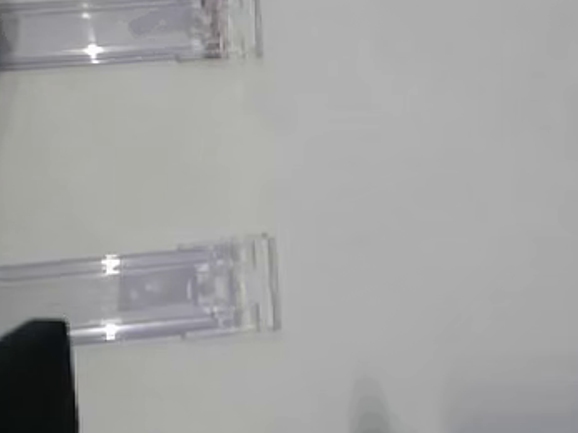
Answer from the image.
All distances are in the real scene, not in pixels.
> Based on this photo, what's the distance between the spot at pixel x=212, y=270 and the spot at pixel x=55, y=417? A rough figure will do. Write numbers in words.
Twenty-one centimetres
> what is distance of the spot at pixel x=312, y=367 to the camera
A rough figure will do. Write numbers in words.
Thirty-one centimetres
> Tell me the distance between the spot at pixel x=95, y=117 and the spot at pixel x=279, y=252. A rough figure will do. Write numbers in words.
Ten centimetres
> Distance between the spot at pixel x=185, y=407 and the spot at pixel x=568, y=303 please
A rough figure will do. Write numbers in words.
Fifteen centimetres
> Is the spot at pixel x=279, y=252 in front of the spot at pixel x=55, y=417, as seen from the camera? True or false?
False
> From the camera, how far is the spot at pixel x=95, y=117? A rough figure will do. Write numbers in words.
Thirty-six centimetres
